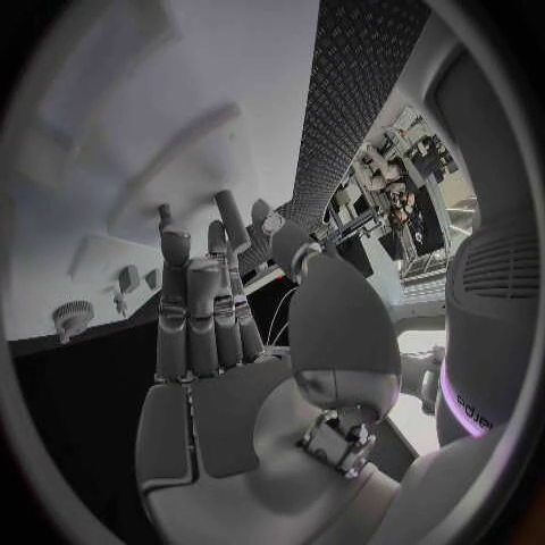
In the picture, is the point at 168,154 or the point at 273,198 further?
the point at 273,198

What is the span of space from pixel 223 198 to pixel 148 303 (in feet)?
0.922

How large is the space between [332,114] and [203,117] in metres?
0.113

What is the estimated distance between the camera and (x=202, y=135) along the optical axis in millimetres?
70

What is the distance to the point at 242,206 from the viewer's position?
164mm

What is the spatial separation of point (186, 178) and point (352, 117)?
0.547 ft

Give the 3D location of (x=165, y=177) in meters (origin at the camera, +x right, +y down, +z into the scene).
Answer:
(-0.065, -0.048, 0.077)

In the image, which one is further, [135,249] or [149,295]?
[149,295]

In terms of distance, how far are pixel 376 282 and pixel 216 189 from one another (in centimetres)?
418.0

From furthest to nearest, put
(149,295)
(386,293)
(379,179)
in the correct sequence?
(386,293), (379,179), (149,295)

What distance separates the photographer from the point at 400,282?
2.991m

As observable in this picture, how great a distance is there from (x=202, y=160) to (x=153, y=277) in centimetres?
13.1

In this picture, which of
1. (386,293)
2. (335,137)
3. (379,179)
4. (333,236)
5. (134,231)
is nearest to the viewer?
(134,231)

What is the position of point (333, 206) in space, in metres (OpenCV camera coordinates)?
(0.526, -0.426, 1.132)

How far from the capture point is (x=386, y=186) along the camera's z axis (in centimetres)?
190.5

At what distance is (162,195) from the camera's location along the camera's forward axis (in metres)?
0.087

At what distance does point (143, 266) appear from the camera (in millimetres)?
140

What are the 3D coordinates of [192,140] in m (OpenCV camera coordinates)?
(-0.043, -0.060, 0.069)

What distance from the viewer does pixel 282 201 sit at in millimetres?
215

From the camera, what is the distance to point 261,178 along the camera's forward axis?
142 mm

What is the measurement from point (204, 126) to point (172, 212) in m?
0.064

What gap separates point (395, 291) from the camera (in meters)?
3.061

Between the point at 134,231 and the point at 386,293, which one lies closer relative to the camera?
the point at 134,231
